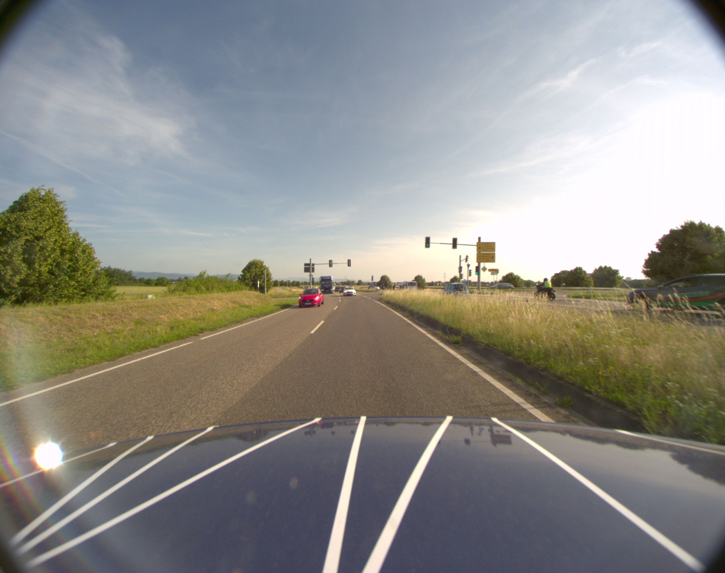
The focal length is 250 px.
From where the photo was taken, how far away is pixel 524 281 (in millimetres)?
67729

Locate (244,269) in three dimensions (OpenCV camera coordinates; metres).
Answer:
(-21.93, -3.56, 46.59)

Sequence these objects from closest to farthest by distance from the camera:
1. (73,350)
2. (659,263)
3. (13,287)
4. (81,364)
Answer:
(81,364), (73,350), (13,287), (659,263)

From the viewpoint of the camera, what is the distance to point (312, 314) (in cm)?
1572

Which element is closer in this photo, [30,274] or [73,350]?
[73,350]

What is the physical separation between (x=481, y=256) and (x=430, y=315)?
1050 inches

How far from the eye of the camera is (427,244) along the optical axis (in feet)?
108

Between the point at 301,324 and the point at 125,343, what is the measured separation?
233 inches

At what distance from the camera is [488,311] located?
29.7 ft

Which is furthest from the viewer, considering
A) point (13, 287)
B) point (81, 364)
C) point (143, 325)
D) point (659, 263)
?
point (659, 263)

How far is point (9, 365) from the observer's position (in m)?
5.26

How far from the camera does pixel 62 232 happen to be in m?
12.0

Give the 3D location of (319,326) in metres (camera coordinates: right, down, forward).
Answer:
(-1.88, 1.57, 10.68)

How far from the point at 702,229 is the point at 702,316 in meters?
25.3

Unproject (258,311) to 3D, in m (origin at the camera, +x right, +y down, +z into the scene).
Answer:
(-6.96, 1.44, 16.81)

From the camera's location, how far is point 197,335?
30.7 ft

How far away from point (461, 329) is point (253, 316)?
11.9m

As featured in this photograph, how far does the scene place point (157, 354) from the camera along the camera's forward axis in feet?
23.6

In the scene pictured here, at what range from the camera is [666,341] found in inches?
195

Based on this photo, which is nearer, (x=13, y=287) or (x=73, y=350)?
(x=73, y=350)

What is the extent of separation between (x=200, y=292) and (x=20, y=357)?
41.6 feet

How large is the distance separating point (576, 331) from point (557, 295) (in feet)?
46.7

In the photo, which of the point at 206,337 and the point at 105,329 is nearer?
the point at 105,329
